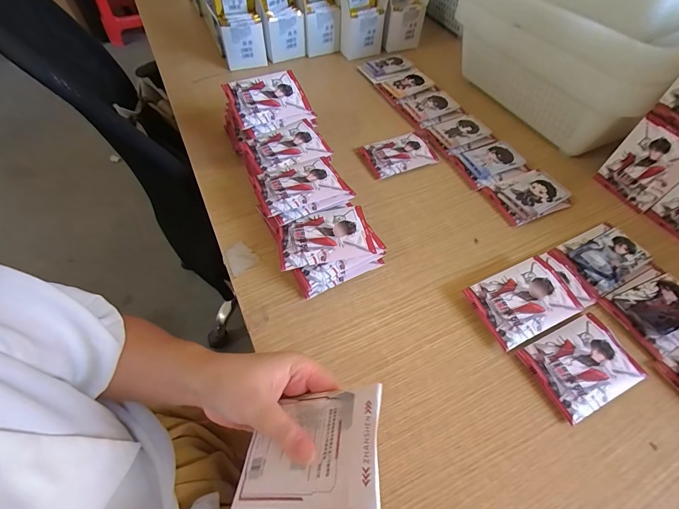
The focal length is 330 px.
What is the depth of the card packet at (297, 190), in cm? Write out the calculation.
Edges: (258, 198), (340, 177)
Real span: about 10.2 cm
Apparent span = sqrt((340 - 258)^2 + (198 - 177)^2) = 85 px
Distance = focal length * real span / apparent span = 330 * 10.2 / 85 = 39.6 cm
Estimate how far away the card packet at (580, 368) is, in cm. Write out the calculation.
Edges: (554, 330), (609, 402)
Real span: about 8.9 cm
Apparent span = sqrt((609 - 554)^2 + (402 - 330)^2) = 91 px
Distance = focal length * real span / apparent span = 330 * 8.9 / 91 = 32.3 cm
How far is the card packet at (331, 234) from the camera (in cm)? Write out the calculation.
Edges: (281, 264), (383, 245)
Real span: about 11.5 cm
Apparent span = sqrt((383 - 281)^2 + (264 - 245)^2) = 104 px
Distance = focal length * real span / apparent span = 330 * 11.5 / 104 = 36.5 cm
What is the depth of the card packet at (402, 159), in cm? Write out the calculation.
Edges: (366, 164), (429, 145)
Real span: about 10.0 cm
Apparent span = sqrt((429 - 366)^2 + (164 - 145)^2) = 66 px
Distance = focal length * real span / apparent span = 330 * 10.0 / 66 = 50.0 cm
